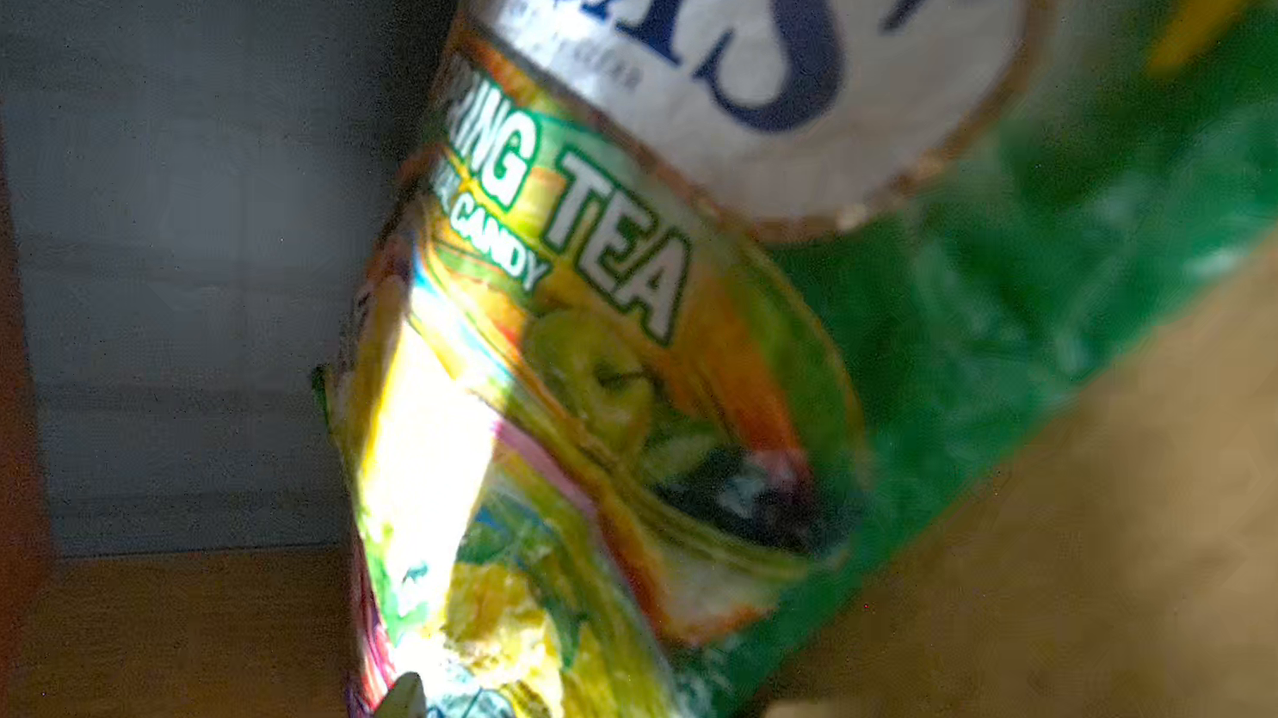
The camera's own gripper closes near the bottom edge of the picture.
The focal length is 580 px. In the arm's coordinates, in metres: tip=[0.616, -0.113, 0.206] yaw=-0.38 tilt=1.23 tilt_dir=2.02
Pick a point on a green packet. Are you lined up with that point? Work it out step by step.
Green packet: at (654, 371)
Where the gripper would land, going straight down: (550, 704)
Gap right in the image ≈ 0.039 m
Gap up in the image ≈ 0.043 m
Image right, in the arm's axes = (cos(yaw), sin(yaw)) = (cos(-0.38), sin(-0.38)) = (0.929, -0.371)
Image up, in the arm's axes = (-sin(yaw), cos(yaw)) = (0.371, 0.929)
Move = gap right × image right + gap up × image up = 0.039 × (0.929, -0.371) + 0.043 × (0.371, 0.929) = (0.052, 0.025) m
Target = tip + move = (0.616, -0.113) + (0.052, 0.025) = (0.668, -0.088) m
Length of the move = √(0.052² + 0.025²) = 0.058 m
Lined up (within 0.02 m)? 0.058 ≥ 0.02, so no
